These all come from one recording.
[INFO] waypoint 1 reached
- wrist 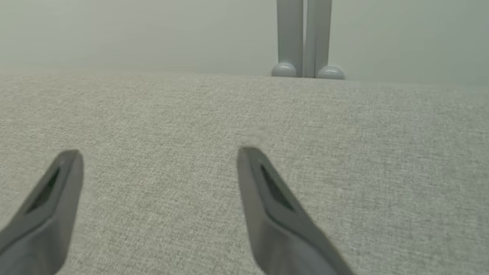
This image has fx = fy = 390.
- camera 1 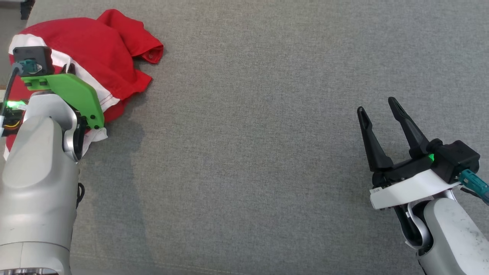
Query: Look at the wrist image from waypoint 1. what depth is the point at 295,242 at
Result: It's about 84 millimetres away.
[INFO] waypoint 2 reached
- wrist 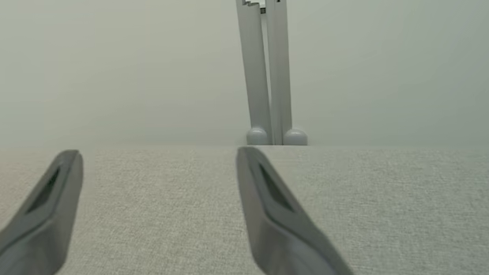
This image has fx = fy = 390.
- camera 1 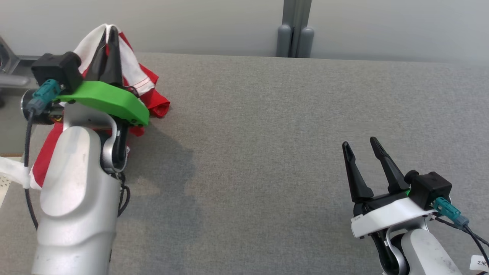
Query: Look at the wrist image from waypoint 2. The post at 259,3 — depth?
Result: Its depth is about 657 millimetres.
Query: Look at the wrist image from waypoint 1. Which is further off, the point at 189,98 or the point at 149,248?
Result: The point at 189,98 is more distant.
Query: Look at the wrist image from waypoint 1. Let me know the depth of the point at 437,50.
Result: It's roughly 581 millimetres from the lens.
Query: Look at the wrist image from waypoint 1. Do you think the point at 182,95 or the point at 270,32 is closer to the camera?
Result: The point at 182,95 is closest.
